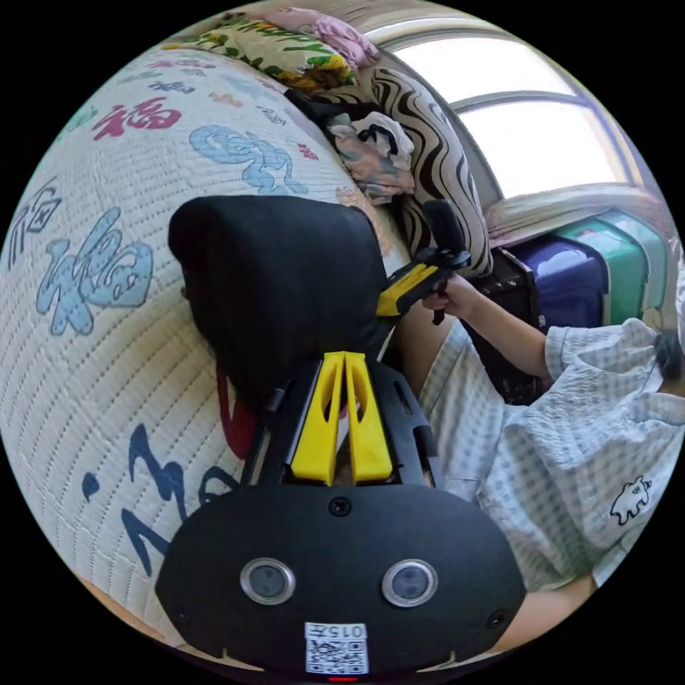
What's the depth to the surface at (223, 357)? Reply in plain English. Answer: The camera sees the surface at (223, 357) at a depth of 10.8 cm.
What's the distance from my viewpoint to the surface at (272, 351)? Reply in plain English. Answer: The estimated depth of the surface at (272, 351) from the camera is 9.7 cm.
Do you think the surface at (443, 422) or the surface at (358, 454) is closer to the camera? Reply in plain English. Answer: Measured from the camera, the closer of the surface at (443, 422) and the surface at (358, 454) is the surface at (358, 454).
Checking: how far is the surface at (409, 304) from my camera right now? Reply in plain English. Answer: The camera sees the surface at (409, 304) at a depth of 19.3 cm.
